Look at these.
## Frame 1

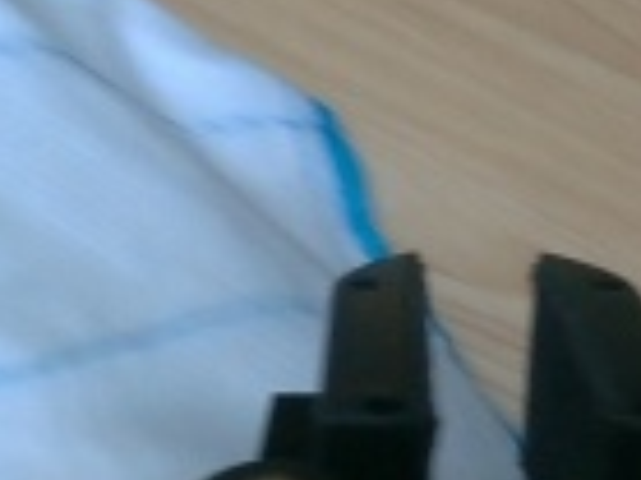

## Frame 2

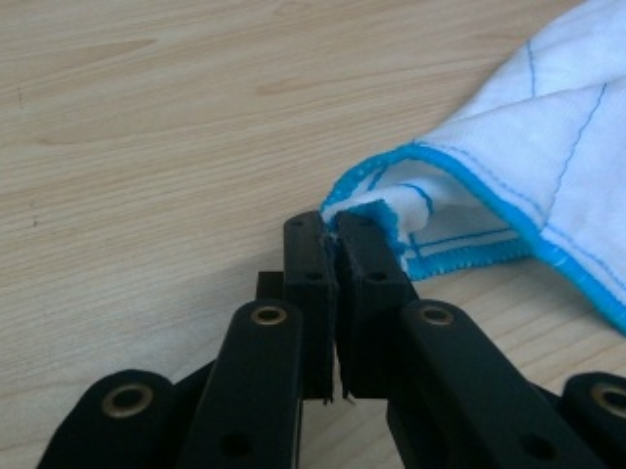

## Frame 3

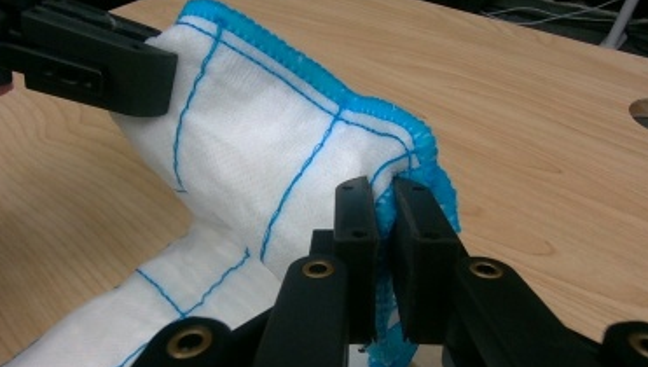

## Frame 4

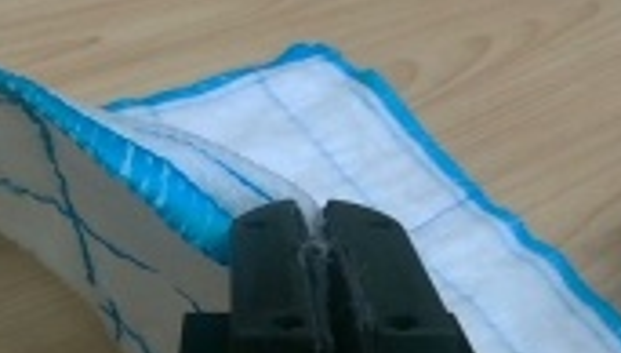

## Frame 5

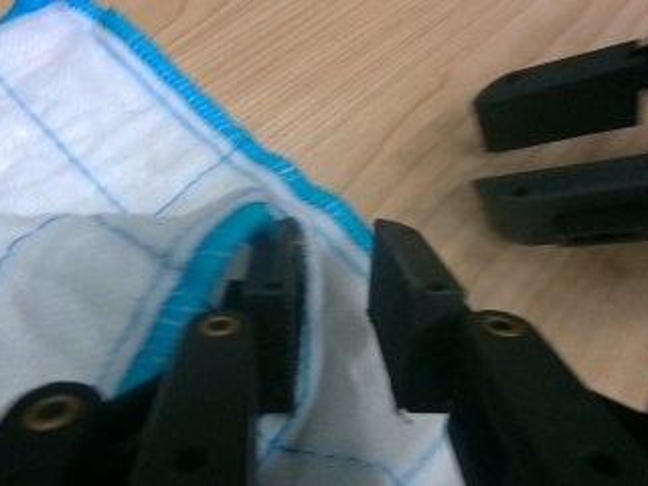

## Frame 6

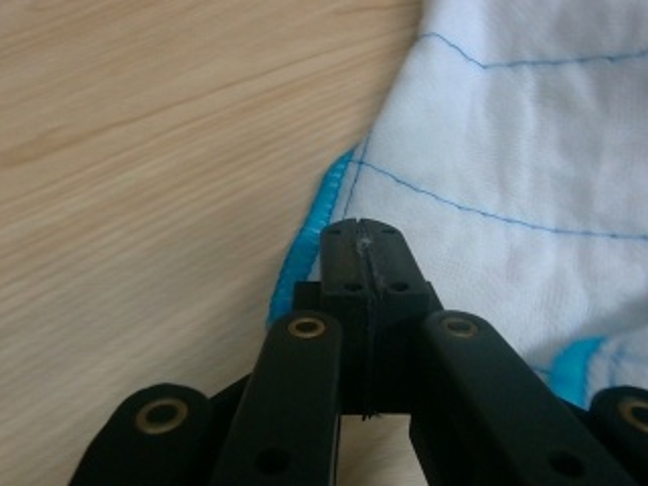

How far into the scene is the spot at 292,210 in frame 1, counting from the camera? 17.1 cm
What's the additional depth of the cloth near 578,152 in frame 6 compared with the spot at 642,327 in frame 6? 2.1 cm
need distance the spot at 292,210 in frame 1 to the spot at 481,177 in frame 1 3.7 cm
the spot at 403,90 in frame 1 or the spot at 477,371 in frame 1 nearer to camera the spot at 477,371 in frame 1
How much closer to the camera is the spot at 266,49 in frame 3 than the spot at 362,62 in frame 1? 8.5 cm
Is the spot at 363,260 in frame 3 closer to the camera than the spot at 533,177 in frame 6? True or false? true
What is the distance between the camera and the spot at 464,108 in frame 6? 14.2 cm
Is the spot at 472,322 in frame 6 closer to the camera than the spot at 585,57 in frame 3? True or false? true
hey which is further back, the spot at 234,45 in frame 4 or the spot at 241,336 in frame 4 the spot at 234,45 in frame 4
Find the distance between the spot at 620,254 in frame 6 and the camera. 12.4 cm
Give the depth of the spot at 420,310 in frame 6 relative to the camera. 7.8 cm
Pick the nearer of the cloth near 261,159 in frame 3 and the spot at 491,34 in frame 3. the cloth near 261,159 in frame 3
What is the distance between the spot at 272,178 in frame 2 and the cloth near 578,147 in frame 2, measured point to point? 10.9 cm
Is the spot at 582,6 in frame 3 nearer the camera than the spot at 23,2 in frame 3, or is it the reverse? the spot at 23,2 in frame 3
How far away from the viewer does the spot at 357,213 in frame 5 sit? 13.4 cm
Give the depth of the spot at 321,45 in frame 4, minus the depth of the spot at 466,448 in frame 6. 27.5 cm
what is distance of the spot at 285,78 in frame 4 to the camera 31.0 cm
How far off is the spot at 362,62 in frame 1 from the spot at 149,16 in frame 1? 4.1 cm
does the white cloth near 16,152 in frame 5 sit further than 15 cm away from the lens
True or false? false
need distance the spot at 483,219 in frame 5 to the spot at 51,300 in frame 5 12.3 cm
